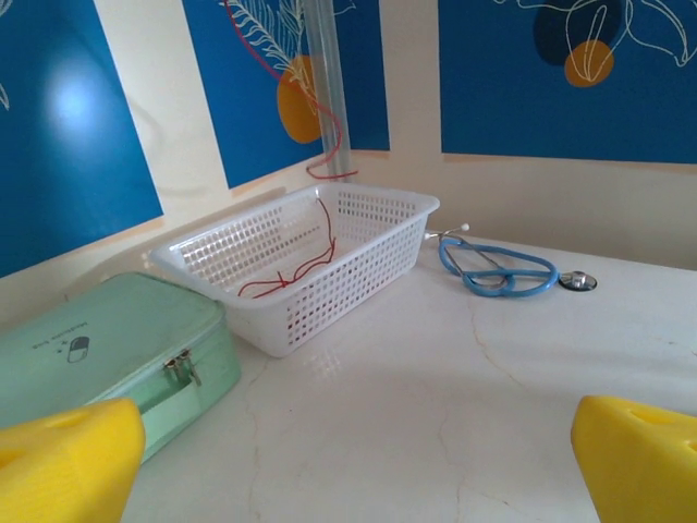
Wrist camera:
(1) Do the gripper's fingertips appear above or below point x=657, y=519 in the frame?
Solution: above
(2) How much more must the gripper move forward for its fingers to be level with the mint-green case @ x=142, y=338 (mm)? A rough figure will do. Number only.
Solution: 274
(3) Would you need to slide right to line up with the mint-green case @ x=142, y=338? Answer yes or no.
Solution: no
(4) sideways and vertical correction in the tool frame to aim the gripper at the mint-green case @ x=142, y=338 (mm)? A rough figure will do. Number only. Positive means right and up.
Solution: (-207, -178)
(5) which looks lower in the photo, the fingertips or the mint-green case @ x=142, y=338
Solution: the fingertips
